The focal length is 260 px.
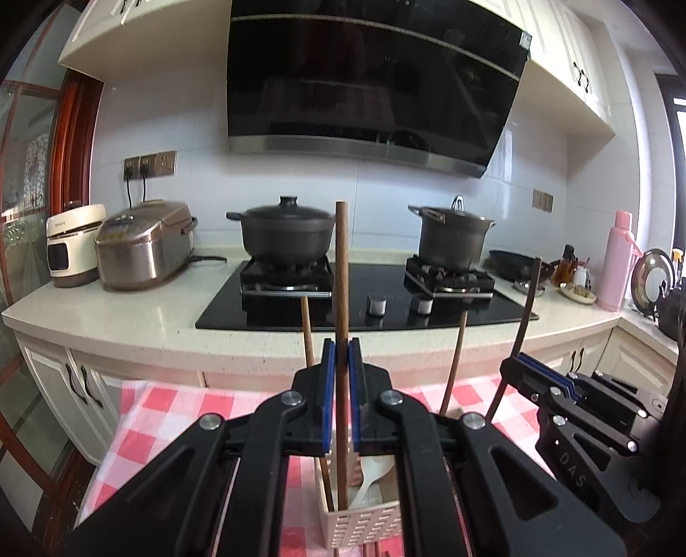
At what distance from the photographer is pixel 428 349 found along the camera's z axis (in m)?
0.43

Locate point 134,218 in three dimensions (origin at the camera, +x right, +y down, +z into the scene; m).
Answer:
(-0.527, -0.160, 0.505)

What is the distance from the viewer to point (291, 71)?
0.55 metres

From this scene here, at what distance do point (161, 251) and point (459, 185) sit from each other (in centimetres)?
107.0

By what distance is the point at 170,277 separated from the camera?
65.4 centimetres

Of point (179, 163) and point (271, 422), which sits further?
point (179, 163)

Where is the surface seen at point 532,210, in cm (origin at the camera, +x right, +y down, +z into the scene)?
(95.0, -35.8, 103.6)

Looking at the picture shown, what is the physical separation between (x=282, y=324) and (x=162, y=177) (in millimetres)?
792

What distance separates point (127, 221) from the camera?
1.621ft

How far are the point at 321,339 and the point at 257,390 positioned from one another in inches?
5.79

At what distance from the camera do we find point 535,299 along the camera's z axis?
2.299ft

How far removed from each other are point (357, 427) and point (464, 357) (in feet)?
1.45

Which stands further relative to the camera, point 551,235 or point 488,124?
point 551,235

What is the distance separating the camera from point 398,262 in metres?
0.95

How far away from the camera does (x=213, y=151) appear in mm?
778

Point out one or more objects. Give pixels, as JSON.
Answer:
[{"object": "white basket", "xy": [362, 525]}]

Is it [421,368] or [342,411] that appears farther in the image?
[421,368]

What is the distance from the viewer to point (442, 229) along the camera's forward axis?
64.7 cm
